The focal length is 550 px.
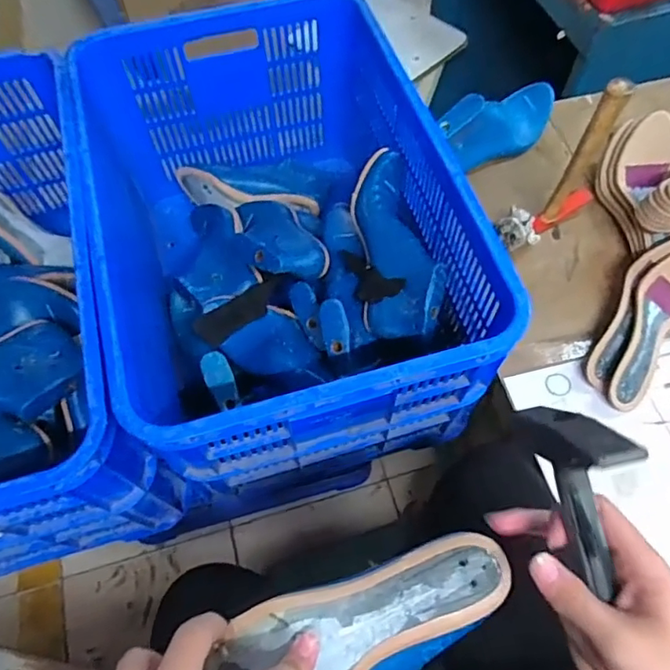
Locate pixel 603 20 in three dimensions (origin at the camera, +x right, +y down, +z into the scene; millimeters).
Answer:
(460, -537, 959)

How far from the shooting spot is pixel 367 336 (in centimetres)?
77.2

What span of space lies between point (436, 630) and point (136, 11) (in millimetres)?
1858

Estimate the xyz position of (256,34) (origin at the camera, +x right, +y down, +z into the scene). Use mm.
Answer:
(-117, -445, 843)

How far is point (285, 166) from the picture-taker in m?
1.024

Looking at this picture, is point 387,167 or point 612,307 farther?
point 387,167

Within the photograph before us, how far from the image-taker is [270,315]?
2.541 feet

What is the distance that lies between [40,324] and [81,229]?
7.27 inches

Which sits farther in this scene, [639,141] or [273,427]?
[639,141]

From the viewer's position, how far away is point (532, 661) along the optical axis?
0.506m

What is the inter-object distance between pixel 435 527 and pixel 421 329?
247 mm

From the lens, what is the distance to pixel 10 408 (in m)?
0.635

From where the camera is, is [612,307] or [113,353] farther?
[612,307]

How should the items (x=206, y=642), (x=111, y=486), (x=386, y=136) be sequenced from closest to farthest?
1. (x=206, y=642)
2. (x=111, y=486)
3. (x=386, y=136)

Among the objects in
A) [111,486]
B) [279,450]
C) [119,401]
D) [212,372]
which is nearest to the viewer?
[119,401]

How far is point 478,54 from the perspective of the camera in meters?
1.527

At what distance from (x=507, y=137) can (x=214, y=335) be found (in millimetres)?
521

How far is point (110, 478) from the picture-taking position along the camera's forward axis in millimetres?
562

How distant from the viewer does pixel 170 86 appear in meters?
0.891

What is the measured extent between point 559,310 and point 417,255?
0.203 m

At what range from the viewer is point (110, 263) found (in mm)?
611

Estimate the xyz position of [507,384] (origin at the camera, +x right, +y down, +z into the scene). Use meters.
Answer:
(0.213, 0.061, 0.677)

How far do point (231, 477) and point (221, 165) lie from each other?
0.587 meters
